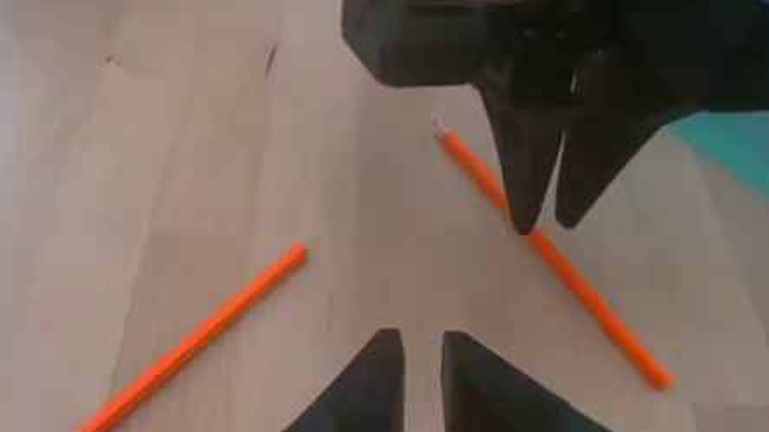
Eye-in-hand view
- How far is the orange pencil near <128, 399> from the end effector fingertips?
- 14.7 cm.
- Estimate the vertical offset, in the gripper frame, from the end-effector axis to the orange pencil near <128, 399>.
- 6.4 cm down.
